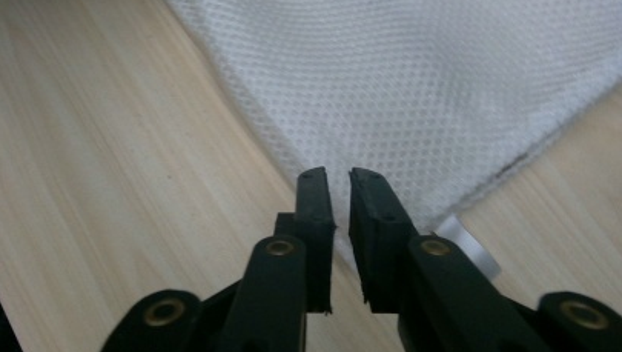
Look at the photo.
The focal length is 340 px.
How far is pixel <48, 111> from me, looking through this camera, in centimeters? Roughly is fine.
17
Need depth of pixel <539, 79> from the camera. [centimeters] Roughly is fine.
14
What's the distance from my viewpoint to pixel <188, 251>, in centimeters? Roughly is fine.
15
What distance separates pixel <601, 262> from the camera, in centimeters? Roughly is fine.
13
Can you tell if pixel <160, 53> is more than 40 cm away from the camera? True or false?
false
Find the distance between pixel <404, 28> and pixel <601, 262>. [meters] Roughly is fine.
0.13
